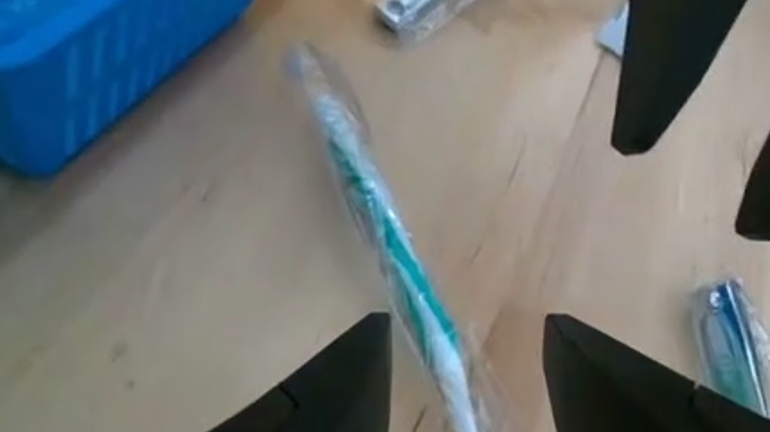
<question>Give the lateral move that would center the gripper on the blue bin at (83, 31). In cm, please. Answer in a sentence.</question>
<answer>I'd say 7.0 cm left.</answer>
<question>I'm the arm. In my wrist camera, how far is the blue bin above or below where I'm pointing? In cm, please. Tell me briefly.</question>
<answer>A correction of 5.6 cm up.</answer>
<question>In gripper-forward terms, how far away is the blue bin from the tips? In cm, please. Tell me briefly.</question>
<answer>Around 1.3 cm to go.</answer>
